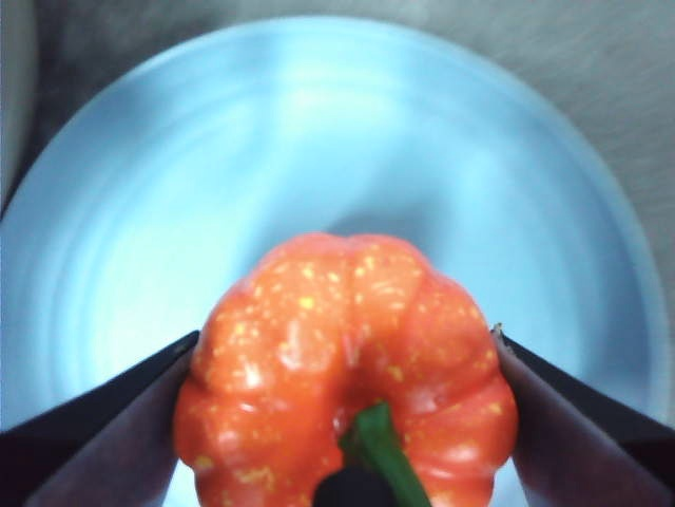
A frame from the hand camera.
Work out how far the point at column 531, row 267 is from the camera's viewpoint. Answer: 16.5 cm
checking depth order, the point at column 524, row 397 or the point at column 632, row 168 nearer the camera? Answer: The point at column 524, row 397
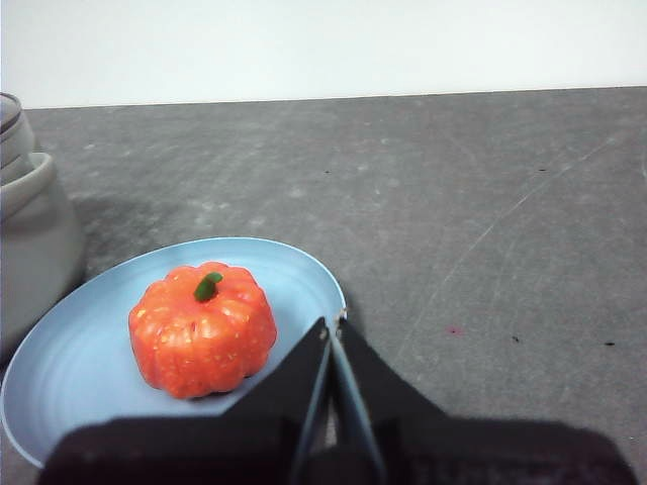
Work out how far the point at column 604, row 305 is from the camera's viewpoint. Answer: 29.8 cm
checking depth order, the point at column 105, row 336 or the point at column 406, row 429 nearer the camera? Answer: The point at column 406, row 429
